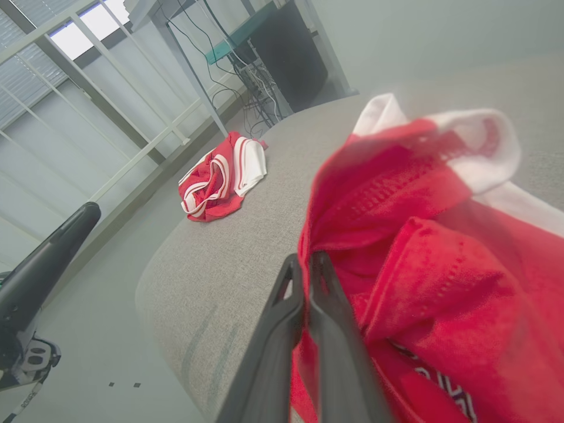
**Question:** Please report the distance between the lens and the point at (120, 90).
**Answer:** 2.27 meters.

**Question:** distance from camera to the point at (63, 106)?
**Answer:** 2.10 meters.

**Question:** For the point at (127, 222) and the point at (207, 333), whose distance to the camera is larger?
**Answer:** The point at (127, 222).

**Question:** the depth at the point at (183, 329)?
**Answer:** 0.34 meters.

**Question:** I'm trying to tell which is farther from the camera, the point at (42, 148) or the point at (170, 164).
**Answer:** The point at (170, 164).

